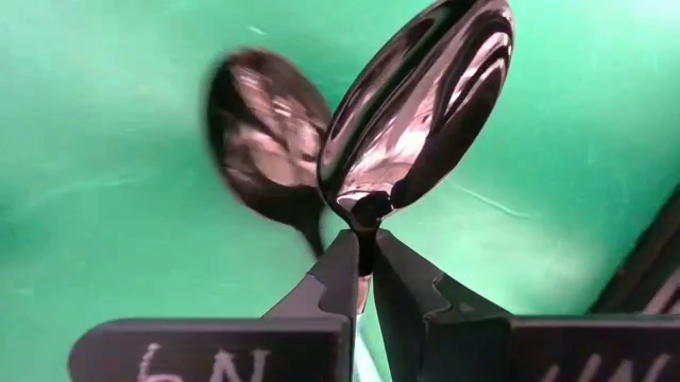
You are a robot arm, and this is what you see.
[INFO] deeper object, the point at [665, 106] vs the dark spoon at [418, 101]: the point at [665, 106]
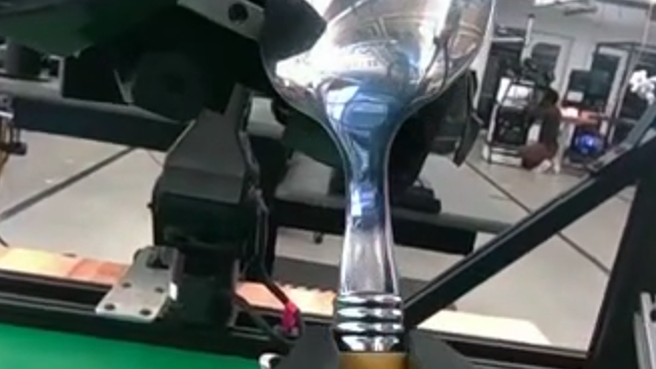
[INFO] deeper object, the point at [73, 345] vs the spoon at [384, 19]: the point at [73, 345]
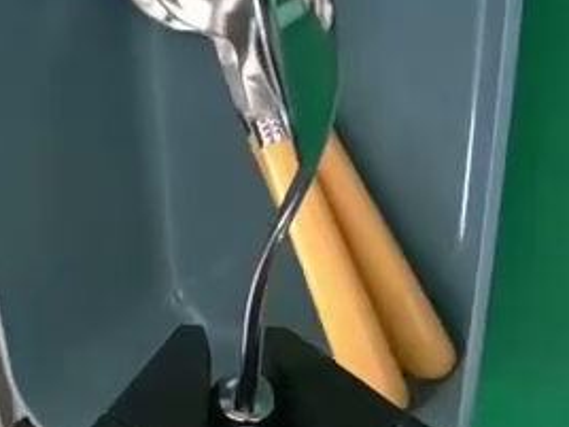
[INFO] deeper object, the point at [132, 103] vs the point at [483, 24]: the point at [132, 103]
